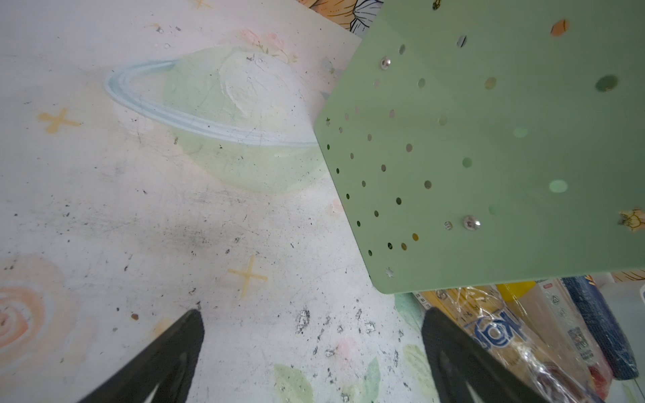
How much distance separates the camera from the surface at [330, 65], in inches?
14.1in
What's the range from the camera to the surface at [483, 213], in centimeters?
13.8cm
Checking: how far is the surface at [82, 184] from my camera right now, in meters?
0.167m
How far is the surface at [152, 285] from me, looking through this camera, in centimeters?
16.1cm
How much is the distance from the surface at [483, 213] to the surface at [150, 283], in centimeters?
22.7cm
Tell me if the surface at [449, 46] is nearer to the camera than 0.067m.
no
